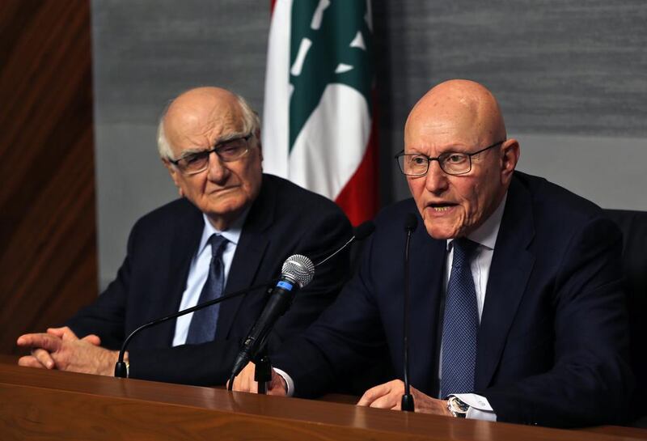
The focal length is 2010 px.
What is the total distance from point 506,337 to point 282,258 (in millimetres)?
1380

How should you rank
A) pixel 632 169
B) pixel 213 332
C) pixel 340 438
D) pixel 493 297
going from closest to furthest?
pixel 340 438 < pixel 493 297 < pixel 213 332 < pixel 632 169

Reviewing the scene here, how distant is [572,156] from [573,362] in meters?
3.27

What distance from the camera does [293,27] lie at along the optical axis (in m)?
8.22

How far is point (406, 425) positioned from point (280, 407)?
344 mm

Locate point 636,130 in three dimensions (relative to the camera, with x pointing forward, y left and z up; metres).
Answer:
(7.79, -1.21, 0.35)

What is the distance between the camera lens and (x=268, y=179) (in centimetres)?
691

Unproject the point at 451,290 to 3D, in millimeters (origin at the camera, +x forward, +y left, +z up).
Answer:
(5504, -350, -190)

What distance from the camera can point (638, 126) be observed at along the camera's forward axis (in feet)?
25.5

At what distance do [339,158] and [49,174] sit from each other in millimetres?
2105

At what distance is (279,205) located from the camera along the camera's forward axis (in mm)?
6723

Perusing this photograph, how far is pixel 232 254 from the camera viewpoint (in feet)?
21.8

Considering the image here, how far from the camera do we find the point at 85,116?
33.6 feet

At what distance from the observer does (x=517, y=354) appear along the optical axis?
5.27m

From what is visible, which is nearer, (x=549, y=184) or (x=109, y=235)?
(x=549, y=184)

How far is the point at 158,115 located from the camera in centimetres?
999

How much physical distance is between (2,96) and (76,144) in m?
0.91

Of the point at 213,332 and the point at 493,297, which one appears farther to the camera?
the point at 213,332

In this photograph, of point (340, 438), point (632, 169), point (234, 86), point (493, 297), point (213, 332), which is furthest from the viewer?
point (234, 86)

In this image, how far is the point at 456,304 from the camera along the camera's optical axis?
5.46m

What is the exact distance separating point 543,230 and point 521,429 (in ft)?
6.37

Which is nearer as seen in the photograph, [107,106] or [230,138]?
[230,138]

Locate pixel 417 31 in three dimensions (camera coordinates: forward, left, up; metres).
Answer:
(8.58, -0.40, 0.81)
